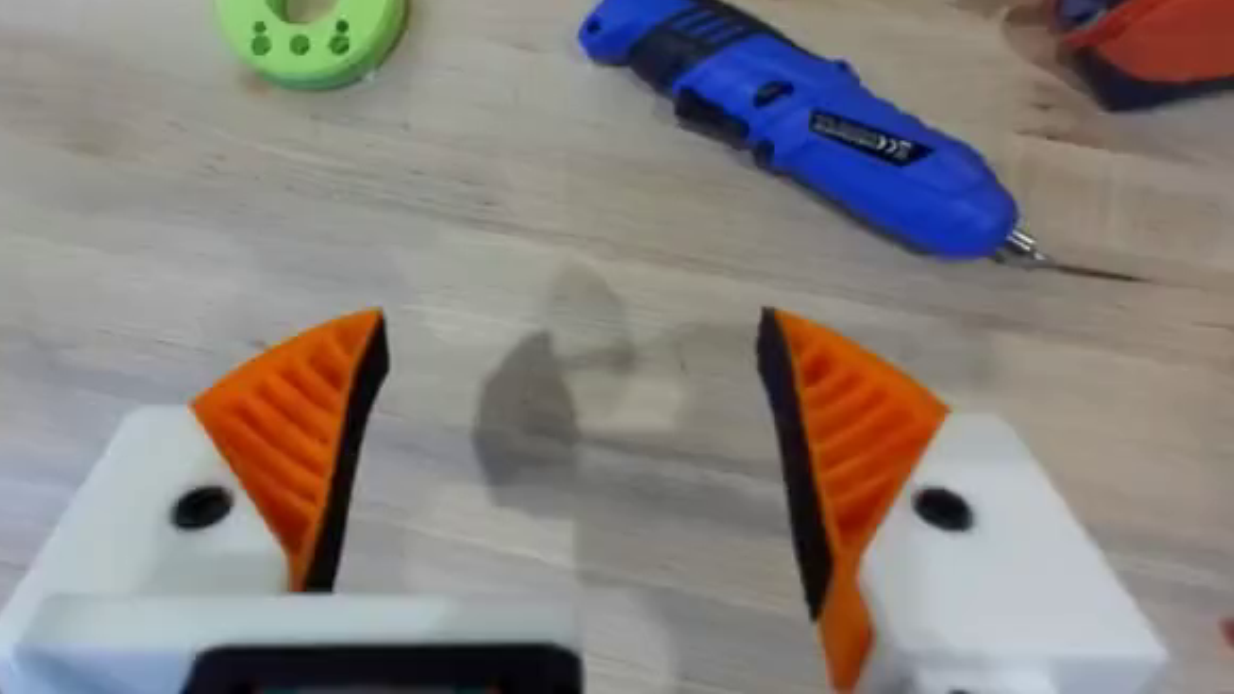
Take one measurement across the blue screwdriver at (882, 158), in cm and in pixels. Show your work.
Physical size ≈ 25.9 cm
Edges: (599, 4), (1102, 278)
Apparent size = √((1102 − 599)² + (278 − 4)²) = 573 px
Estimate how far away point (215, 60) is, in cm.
38.8
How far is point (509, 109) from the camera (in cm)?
37.7
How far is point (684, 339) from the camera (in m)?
0.364
